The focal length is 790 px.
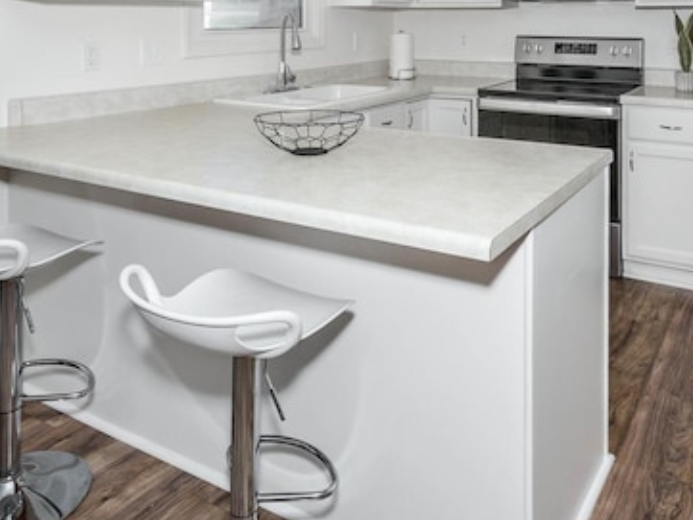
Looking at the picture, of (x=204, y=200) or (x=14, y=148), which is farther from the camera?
(x=14, y=148)

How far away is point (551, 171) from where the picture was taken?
71.8 inches

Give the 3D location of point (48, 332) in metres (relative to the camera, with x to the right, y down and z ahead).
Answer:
(-0.98, 0.23, 2.69)

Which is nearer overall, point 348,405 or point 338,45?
point 348,405

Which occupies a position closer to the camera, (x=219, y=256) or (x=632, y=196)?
(x=219, y=256)

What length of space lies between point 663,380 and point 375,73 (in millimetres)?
2643

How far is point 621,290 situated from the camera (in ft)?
12.4

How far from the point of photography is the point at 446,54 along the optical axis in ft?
16.0

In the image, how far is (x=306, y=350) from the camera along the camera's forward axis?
6.55 ft

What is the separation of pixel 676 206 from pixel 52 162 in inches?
112

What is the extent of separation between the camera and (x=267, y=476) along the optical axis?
2184 mm

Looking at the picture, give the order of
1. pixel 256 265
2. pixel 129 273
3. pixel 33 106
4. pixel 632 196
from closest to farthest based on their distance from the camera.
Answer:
pixel 129 273, pixel 256 265, pixel 33 106, pixel 632 196

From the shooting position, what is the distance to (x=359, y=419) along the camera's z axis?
193 centimetres

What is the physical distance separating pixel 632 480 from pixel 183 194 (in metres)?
1.47

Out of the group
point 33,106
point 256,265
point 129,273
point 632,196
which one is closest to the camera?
point 129,273

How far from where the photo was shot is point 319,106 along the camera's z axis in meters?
3.17

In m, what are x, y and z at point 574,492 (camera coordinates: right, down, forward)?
(0.58, 0.58, 2.02)

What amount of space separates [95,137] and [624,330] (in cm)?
222

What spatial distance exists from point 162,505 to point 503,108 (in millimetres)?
2677

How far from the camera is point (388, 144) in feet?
7.37

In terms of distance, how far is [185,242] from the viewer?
7.14 feet

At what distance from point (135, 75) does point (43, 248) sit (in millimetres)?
1263

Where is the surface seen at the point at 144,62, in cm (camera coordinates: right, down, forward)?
(-82, -81, 320)
